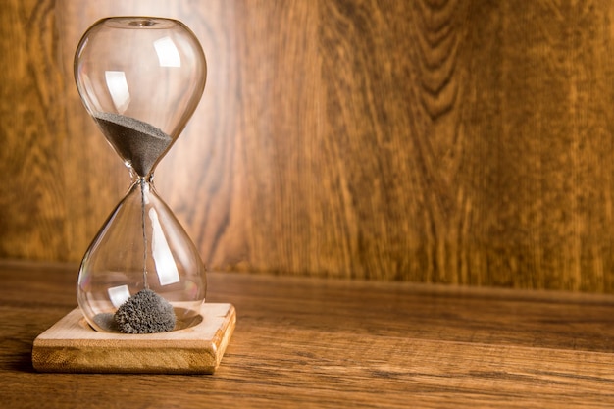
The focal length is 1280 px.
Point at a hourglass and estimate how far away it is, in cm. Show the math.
Position in the image: (143, 226)
Edges: (137, 17), (149, 367)
Apparent span = sqrt((149 - 137)**2 + (367 - 17)**2) = 350 px
Real span ~ 14.9 cm
Depth = focal length * real span / apparent span = 1280 * 14.9 / 350 = 54.5 cm
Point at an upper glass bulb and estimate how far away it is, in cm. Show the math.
Position in the image: (139, 83)
Edges: (133, 17), (147, 174)
Apparent span = sqrt((147 - 133)**2 + (174 - 17)**2) = 158 px
Real span ~ 6.6 cm
Depth = focal length * real span / apparent span = 1280 * 6.6 / 158 = 53.5 cm
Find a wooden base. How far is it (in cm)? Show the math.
Position in the image: (134, 348)
Edges: (32, 352), (229, 340)
Apparent span = sqrt((229 - 32)**2 + (352 - 340)**2) = 197 px
Real span ~ 8.2 cm
Depth = focal length * real span / apparent span = 1280 * 8.2 / 197 = 53.3 cm
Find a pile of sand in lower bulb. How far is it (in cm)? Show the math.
Position in the image: (145, 314)
Edges: (115, 315), (174, 313)
Apparent span = sqrt((174 - 115)**2 + (315 - 313)**2) = 59 px
Real span ~ 2.5 cm
Depth = focal length * real span / apparent span = 1280 * 2.5 / 59 = 54.2 cm
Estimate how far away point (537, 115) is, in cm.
67.6
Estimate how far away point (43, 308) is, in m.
0.645
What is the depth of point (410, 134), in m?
0.698
